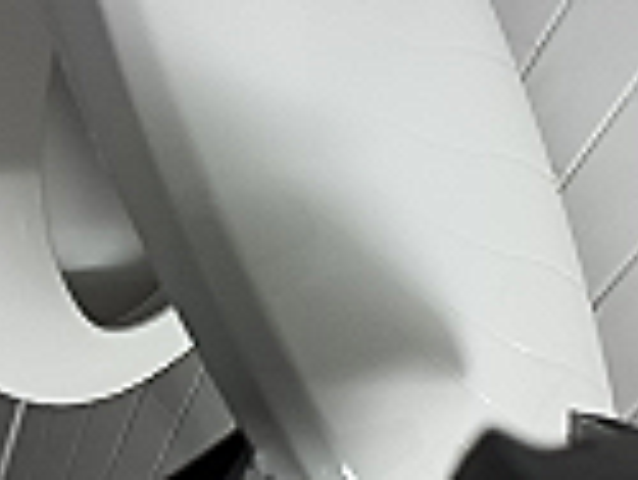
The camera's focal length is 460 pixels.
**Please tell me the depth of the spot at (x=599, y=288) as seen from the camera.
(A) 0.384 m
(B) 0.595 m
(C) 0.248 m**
(A)

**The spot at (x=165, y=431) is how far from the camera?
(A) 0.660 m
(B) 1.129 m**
(A)

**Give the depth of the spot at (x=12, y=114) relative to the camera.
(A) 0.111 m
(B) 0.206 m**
(B)

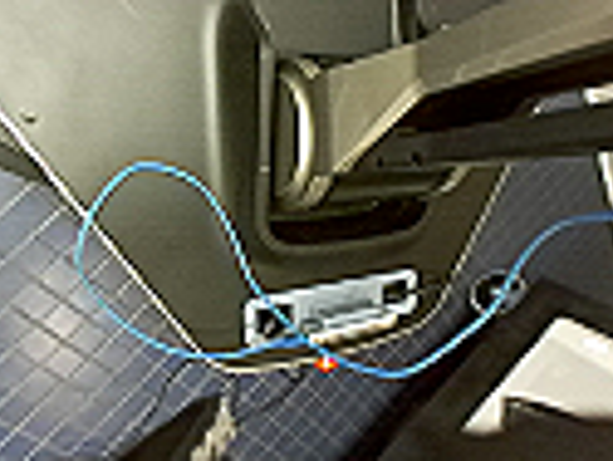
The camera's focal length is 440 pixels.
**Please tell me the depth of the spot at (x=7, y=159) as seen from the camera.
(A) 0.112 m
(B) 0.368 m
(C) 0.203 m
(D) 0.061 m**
(B)

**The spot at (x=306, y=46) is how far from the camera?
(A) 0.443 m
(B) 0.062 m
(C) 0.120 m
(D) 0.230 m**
(A)

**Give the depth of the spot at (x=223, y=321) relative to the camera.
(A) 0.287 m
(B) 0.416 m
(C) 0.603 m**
(B)

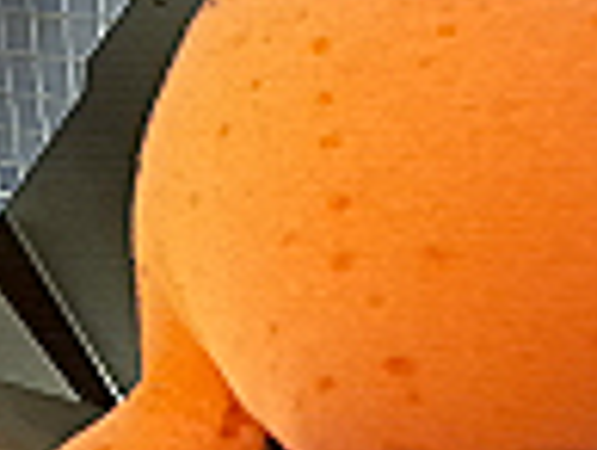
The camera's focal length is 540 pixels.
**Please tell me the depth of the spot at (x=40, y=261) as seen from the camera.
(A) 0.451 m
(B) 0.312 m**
(A)

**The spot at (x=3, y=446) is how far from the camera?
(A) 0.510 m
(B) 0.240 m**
(B)

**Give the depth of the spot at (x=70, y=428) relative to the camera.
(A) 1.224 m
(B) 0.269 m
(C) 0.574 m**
(B)

